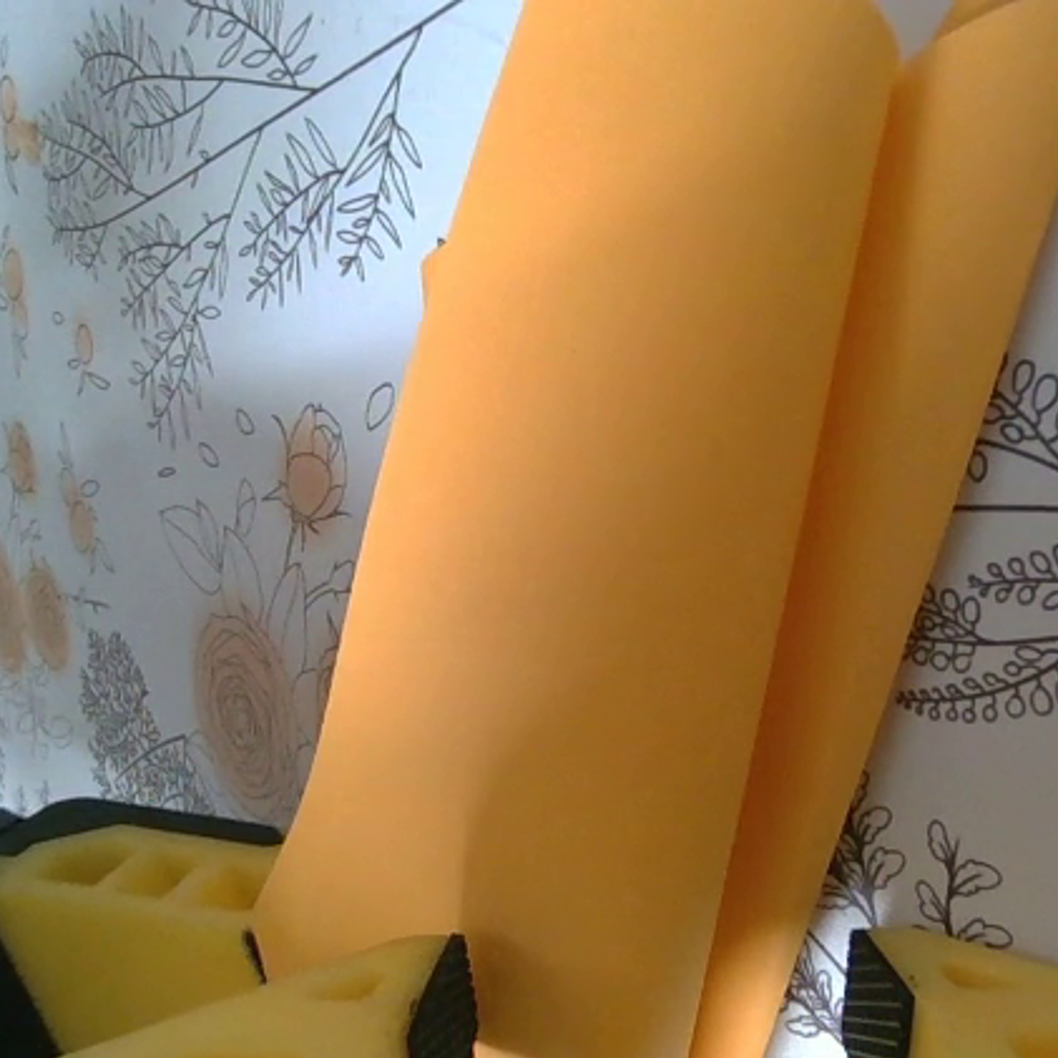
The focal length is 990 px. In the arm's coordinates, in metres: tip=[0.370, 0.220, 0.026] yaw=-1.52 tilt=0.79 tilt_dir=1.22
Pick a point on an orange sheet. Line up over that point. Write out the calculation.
Orange sheet: at (639, 420)
Going straight down, the gripper lands at: (663, 976)
Offset right in the image ≈ 0.003 m
Offset up in the image ≈ 0.052 m
Image right, in the arm's axes = (cos(yaw), sin(yaw)) = (cos(-1.52), sin(-1.52)) = (0.051, -0.999)
Image up, in the arm's axes = (-sin(yaw), cos(yaw)) = (0.999, 0.051)
Move = offset right × image right + offset up × image up = 0.003 × (0.051, -0.999) + 0.052 × (0.999, 0.051) = (0.052, 0.000) m
New position = tip + move = (0.370, 0.220) + (0.052, 0.000) = (0.422, 0.220) m
Distance to move = √(0.052² + 0.000²) = 0.052 m
Lined up to begin with (within 0.02 m)? 0.052 ≥ 0.02, so no
